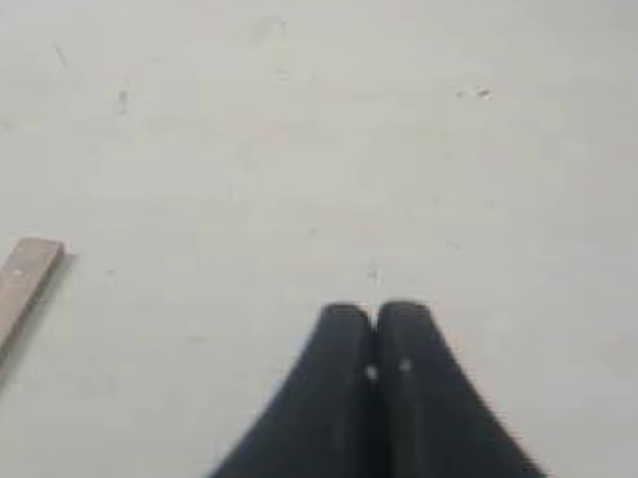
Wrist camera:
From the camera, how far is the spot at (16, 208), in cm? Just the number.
43.7
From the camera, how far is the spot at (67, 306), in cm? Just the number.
39.2
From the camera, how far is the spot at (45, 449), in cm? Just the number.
34.0
